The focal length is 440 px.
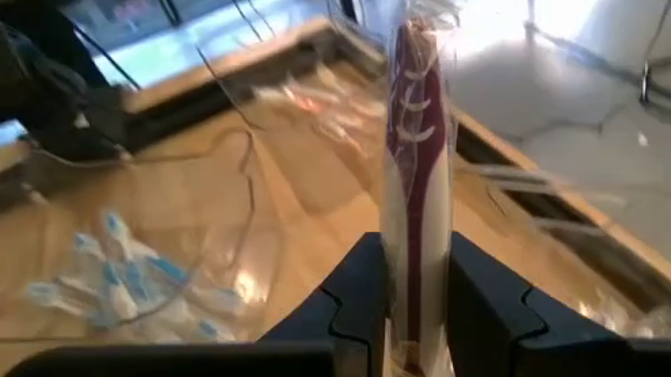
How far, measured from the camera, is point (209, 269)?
1.303 feet

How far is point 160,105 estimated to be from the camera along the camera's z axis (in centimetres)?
61.4

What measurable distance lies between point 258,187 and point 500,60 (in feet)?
6.277

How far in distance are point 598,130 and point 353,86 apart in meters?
1.410

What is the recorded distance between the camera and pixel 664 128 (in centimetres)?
146.6

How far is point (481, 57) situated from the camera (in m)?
2.104

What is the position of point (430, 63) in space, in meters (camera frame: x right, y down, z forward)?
(0.018, -0.023, 0.080)

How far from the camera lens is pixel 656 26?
189.9 cm

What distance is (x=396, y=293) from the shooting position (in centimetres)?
8.9

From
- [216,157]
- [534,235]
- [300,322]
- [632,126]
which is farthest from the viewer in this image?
[632,126]

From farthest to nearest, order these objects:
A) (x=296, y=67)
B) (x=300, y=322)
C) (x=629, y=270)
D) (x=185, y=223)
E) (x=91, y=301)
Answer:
(x=296, y=67), (x=185, y=223), (x=91, y=301), (x=629, y=270), (x=300, y=322)

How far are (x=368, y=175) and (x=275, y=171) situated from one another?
0.343ft

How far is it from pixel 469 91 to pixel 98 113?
1682 mm

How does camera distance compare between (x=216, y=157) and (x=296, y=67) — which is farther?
(x=296, y=67)

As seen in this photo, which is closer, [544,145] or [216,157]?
[216,157]

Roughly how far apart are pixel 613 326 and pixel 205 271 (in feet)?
1.041

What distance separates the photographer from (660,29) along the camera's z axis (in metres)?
1.876

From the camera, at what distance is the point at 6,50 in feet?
1.521

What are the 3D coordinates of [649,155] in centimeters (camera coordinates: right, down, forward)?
(108.2, -11.3, 140.7)

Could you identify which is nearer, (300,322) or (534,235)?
(300,322)

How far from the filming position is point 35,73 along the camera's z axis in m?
0.490

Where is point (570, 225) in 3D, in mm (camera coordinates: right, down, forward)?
(178, 28, 318)

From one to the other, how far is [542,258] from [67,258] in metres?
0.442
